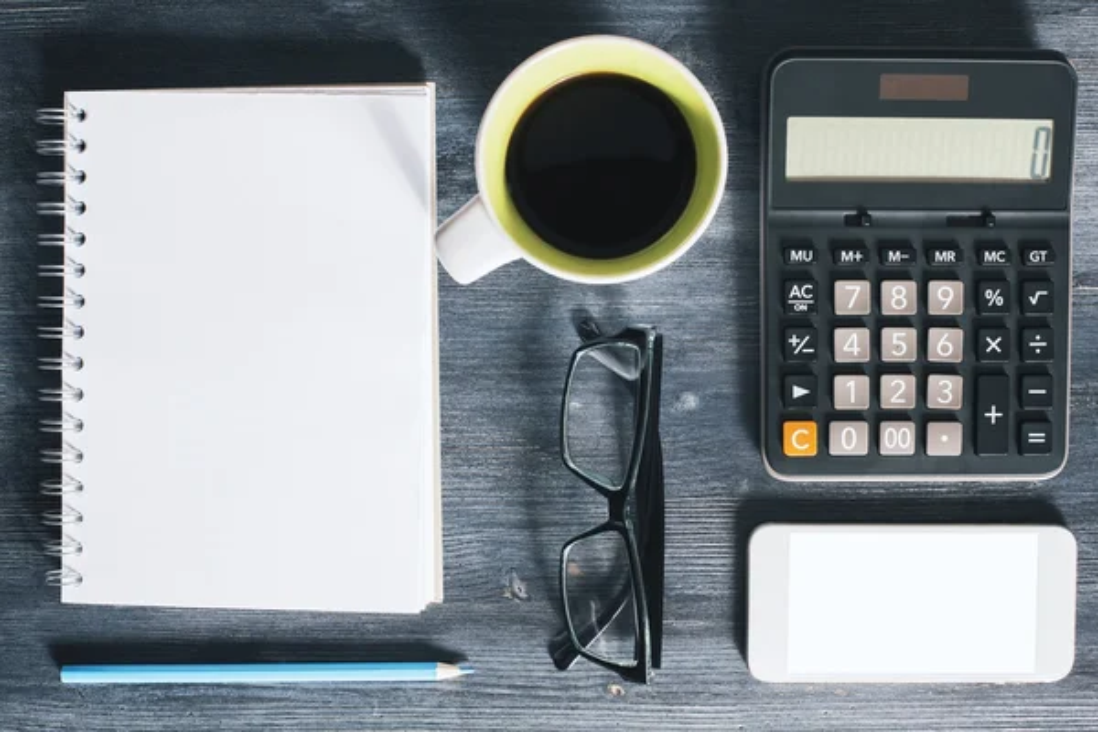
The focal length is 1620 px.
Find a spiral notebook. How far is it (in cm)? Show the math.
Pixel: (244, 348)
Edges: (236, 92), (255, 604)
Size in pixels = √((255 - 236)² + (604 - 92)²) = 512 px
True size ≈ 21.4 cm
Distance from the camera = focal length × true size / size in pixels = 1620 × 21.4 / 512 = 67.7 cm
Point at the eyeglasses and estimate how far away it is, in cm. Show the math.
Pixel: (632, 502)
Edges: (613, 670), (624, 330)
Size in pixels = √((624 - 613)² + (670 - 330)²) = 340 px
True size ≈ 14.4 cm
Distance from the camera = focal length × true size / size in pixels = 1620 × 14.4 / 340 = 68.6 cm
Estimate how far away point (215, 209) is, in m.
0.67
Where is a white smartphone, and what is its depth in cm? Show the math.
Pixel: (908, 604)
Edges: (751, 604), (1073, 604)
Size in pixels = 1073 - 751 = 322 px
True size ≈ 13.6 cm
Distance from the camera = focal length × true size / size in pixels = 1620 × 13.6 / 322 = 68.4 cm
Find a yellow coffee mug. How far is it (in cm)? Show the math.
Pixel: (498, 211)
Edges: (440, 258), (703, 86)
Size in pixels = √((703 - 440)² + (258 - 86)²) = 314 px
True size ≈ 11.8 cm
Distance from the camera = focal length × true size / size in pixels = 1620 × 11.8 / 314 = 60.9 cm
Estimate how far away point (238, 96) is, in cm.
66.6
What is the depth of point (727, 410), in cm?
68.3
